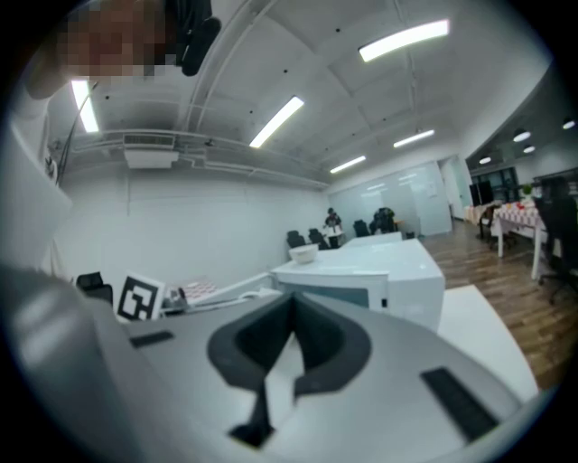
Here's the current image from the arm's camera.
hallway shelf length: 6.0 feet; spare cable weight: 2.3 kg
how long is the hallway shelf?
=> the hallway shelf is 6.0 feet long.
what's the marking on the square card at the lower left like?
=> a blocky black and white pattern
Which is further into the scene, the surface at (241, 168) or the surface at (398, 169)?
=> the surface at (398, 169)
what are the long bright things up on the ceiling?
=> they're strip lights.
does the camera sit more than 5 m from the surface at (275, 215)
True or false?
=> false
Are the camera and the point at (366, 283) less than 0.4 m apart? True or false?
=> true
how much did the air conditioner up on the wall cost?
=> i can't tell its price from a photo.
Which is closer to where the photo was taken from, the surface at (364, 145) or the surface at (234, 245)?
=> the surface at (234, 245)
